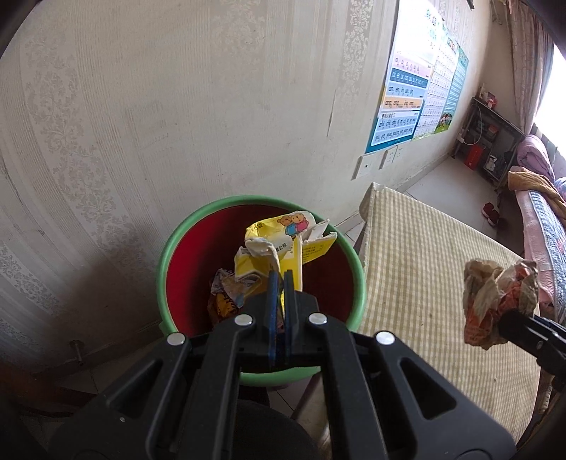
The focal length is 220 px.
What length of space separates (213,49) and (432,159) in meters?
1.614

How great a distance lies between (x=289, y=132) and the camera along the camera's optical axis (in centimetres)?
39.2

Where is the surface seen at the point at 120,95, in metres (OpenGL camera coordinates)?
(-0.196, 0.154, -0.176)

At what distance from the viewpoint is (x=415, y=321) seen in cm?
22.4

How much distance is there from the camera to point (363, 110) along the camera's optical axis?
18.72 inches

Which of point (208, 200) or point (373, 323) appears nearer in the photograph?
point (373, 323)

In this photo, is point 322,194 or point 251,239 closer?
point 251,239

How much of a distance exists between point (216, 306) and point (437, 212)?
1.528ft

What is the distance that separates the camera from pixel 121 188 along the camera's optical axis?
0.257 metres

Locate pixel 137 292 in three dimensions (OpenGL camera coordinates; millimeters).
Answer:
(-330, -161, -403)

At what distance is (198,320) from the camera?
1.021 ft

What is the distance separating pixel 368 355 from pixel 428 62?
0.914 metres

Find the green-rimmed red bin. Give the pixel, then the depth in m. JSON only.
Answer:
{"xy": [170, 248], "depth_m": 0.242}

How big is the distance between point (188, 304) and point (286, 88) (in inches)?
14.90

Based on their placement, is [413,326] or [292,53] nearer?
[413,326]

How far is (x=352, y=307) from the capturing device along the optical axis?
208 millimetres

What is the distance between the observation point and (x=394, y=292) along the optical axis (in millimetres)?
254

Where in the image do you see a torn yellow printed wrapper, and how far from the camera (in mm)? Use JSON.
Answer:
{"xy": [283, 241], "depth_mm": 168}

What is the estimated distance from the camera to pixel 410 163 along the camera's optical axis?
3.196 feet
